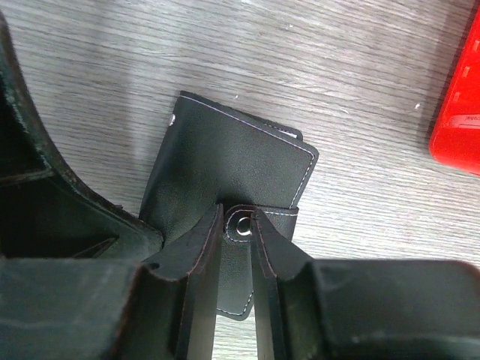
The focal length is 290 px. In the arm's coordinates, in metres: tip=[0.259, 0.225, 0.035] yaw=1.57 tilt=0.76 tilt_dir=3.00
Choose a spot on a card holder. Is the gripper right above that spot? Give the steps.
Card holder: pixel (229, 157)
Spot straight below the gripper: (235, 215)
Gap right in the image: about -0.002 m
Gap up in the image: about 0.029 m
Image right, in the arm's axes = (cos(yaw), sin(yaw)) = (cos(1.57), sin(1.57)) = (0.001, 1.000)
Image up, in the arm's axes = (-sin(yaw), cos(yaw)) = (-1.000, 0.001)
Move = gap right * image right + gap up * image up = -0.002 * (0.001, 1.000) + 0.029 * (-1.000, 0.001) = (-0.029, -0.002) m
Target = tip + move = (0.259, 0.225) + (-0.029, -0.002) = (0.230, 0.223) m
Distance to move = sqrt((-0.029)^2 + (-0.002)^2) = 0.029 m
Lined up (within 0.02 m)? 0.029 >= 0.02, so no
